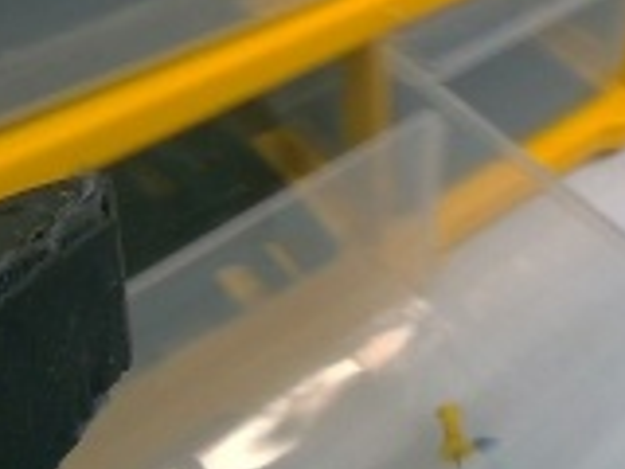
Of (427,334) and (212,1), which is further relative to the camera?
(427,334)

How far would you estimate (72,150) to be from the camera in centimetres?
17.2

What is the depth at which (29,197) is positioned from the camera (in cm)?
8.6

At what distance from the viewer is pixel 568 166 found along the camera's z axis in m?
0.301

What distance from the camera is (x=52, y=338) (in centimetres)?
8.0

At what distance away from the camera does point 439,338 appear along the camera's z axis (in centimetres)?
27.5

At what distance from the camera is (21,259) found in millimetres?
75

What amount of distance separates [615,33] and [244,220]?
0.562 feet

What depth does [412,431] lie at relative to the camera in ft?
0.838

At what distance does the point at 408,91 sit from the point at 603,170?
0.144 m

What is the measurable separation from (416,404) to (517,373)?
33mm

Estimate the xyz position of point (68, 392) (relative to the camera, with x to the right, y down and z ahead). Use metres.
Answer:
(-0.021, 0.014, 0.083)

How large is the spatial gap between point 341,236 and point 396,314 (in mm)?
82

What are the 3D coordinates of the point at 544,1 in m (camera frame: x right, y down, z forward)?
(0.065, -0.065, 0.225)

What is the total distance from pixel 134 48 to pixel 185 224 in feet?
0.382

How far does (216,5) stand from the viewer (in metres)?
0.177

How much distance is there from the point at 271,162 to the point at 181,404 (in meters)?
0.093

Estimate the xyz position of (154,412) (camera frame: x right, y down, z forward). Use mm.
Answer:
(-38, 44, 229)

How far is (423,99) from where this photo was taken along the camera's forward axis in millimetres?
199
